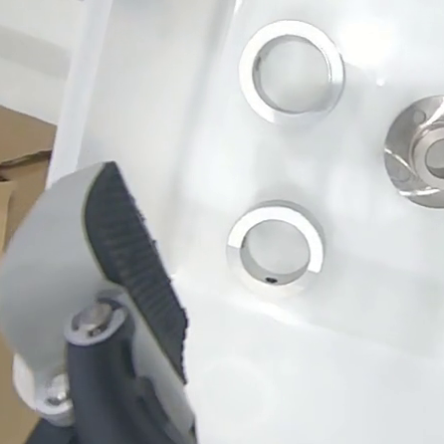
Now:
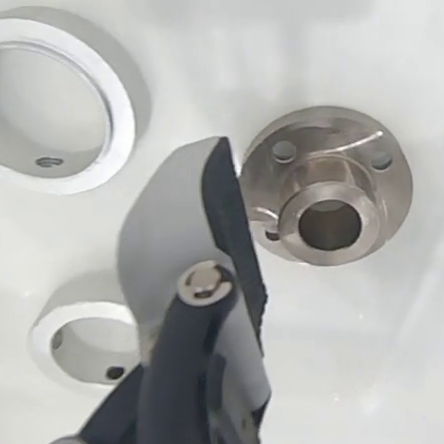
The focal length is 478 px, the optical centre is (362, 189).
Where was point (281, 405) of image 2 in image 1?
[380, 346]
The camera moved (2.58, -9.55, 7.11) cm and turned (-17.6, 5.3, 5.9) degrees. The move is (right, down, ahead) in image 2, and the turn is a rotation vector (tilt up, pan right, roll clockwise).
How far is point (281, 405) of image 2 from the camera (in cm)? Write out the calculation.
Match in image 1: (380, 346)
Lens distortion: small
Without the rotation = (380, 346) rotated by (17.6, -5.3, -5.9) degrees = (344, 194)
Parallax in y = 194 - 405 = -211 px
Pixels from centre = 194 - 189 = 5 px
Depth = (focal length * move down - pixels from centre * move ahead) / parallax = (478 * (-9.55) - 5 * 7.11) / (-211) = (-4564.9 - 35.55) / (-211) = -4600.45 / (-211) = 21.8 cm
